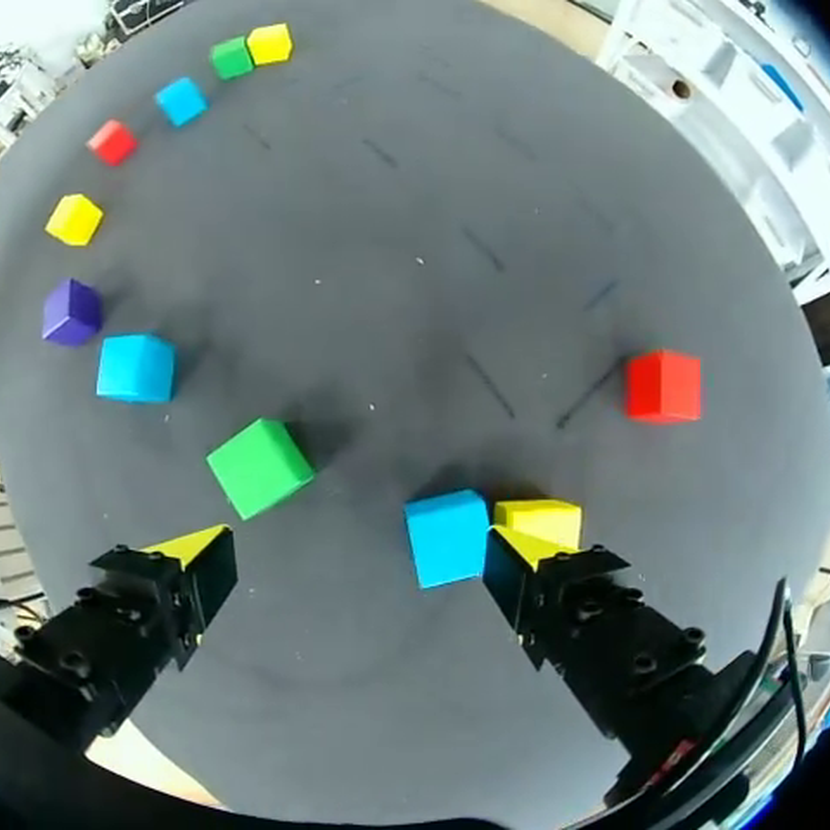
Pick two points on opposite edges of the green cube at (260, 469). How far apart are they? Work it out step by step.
True span: about 3.0 cm
Opposite edges: (238, 435), (281, 500)
Span in pixels = sqrt((281 - 238)^2 + (500 - 435)^2) = 78 px
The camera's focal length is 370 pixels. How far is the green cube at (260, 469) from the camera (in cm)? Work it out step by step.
Depth = focal length * true span / span in pixels = 370 * 3.0 / 78 = 14.2 cm
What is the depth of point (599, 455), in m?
0.155
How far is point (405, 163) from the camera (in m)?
0.182
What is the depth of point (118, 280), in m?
0.188
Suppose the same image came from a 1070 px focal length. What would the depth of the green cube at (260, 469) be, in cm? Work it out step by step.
Depth = focal length * true span / span in pixels = 1070 * 3.0 / 78 = 41.2 cm
